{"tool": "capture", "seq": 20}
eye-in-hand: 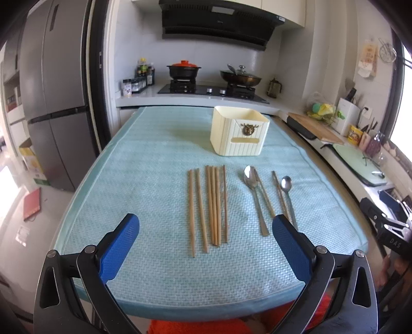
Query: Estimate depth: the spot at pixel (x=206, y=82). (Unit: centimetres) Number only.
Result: 126.3
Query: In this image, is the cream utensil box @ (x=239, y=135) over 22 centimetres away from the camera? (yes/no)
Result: yes
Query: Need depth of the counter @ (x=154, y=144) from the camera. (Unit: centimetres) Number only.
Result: 50.7
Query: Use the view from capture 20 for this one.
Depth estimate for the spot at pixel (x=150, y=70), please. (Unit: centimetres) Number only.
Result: 105.8
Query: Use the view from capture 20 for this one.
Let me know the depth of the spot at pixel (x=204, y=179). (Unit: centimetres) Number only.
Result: 39.7
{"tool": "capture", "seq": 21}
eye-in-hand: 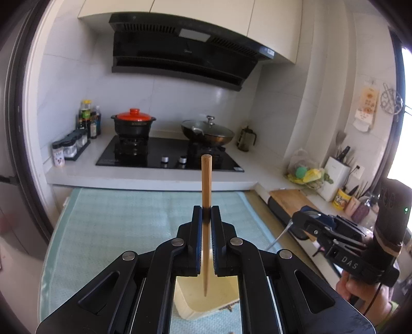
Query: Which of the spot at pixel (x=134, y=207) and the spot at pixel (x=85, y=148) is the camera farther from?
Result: spot at pixel (x=85, y=148)
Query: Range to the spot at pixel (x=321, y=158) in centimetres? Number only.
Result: 78.2
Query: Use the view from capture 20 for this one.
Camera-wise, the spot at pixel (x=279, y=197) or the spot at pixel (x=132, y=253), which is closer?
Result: spot at pixel (x=132, y=253)
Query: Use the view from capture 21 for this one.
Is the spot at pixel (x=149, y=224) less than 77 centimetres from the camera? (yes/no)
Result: yes
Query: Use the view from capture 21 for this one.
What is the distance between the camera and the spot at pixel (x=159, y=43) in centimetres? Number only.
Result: 63.5
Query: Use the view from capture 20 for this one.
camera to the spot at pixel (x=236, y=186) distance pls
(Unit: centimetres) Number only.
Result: 38.5
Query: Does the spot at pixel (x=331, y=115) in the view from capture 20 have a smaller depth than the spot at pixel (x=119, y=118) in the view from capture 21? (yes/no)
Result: no
